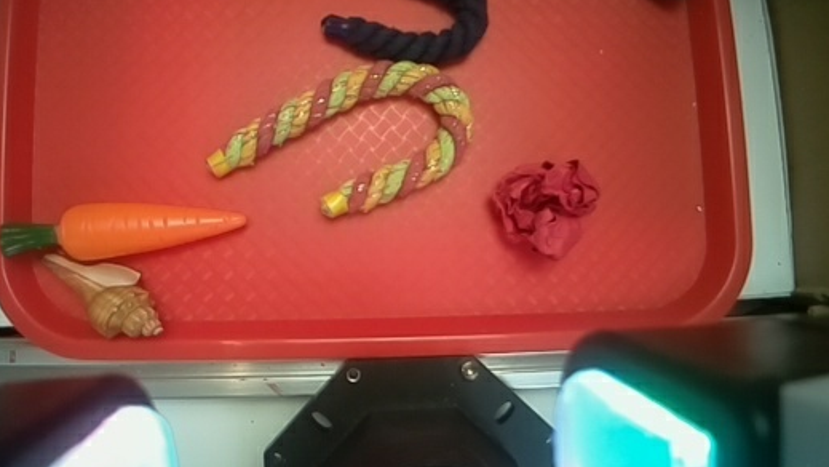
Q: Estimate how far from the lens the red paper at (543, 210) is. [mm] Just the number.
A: 297
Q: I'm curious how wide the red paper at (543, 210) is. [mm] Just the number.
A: 50
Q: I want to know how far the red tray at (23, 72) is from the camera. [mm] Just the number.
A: 299
